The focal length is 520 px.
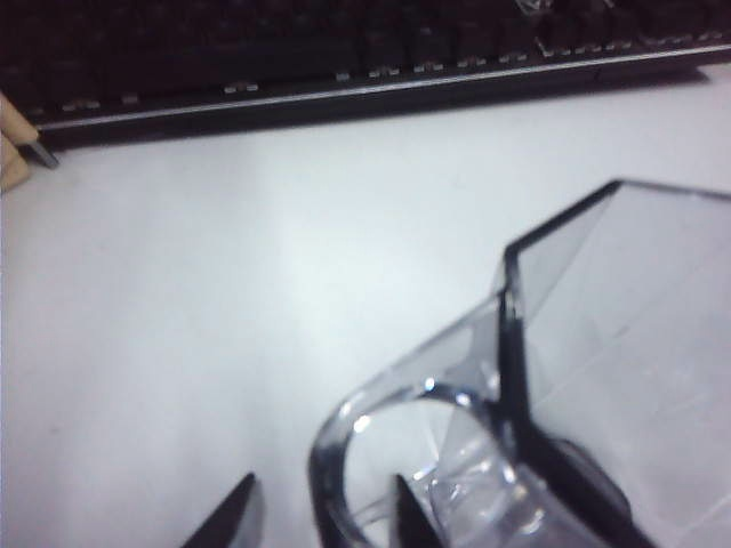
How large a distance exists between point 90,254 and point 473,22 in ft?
0.704

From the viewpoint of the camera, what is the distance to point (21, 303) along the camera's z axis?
0.193 m

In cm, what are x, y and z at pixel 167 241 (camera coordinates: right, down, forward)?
(-8.6, -1.4, 21.6)

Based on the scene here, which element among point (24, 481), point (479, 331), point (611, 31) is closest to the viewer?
point (24, 481)

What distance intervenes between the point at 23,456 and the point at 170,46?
7.26 inches

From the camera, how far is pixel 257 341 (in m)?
0.189

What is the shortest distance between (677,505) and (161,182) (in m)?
0.240

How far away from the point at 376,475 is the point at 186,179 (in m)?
0.158

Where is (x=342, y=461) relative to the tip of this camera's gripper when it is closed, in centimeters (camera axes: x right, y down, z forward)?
(-0.1, 2.2, 7.2)

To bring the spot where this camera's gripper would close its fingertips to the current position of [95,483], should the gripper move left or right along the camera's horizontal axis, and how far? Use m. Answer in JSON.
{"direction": "left", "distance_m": 0.074}

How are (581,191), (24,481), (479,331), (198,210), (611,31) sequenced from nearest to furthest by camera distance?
(24,481) < (479,331) < (198,210) < (581,191) < (611,31)

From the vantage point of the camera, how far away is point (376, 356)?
189 millimetres

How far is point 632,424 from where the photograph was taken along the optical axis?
19.1 cm

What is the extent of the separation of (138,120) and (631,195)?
240mm

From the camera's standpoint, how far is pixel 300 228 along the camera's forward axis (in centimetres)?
22.6

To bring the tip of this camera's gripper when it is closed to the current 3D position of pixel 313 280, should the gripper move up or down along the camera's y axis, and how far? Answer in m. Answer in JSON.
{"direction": "up", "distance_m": 0.036}

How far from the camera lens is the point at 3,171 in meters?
0.221

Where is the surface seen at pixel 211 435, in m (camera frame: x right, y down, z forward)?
(-0.052, 0.051, 0.167)

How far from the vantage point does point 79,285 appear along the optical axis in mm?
199

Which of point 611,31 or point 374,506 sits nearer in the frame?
point 374,506

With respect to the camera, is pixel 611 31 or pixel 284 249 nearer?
pixel 284 249

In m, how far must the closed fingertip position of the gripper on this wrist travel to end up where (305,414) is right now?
0.080

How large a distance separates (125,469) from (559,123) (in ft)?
0.866

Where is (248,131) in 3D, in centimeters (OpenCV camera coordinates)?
(-6.5, -7.3, 26.5)

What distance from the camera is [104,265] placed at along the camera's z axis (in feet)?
0.677

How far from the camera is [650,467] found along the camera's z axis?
7.09 inches

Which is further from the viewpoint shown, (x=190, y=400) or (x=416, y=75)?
(x=416, y=75)
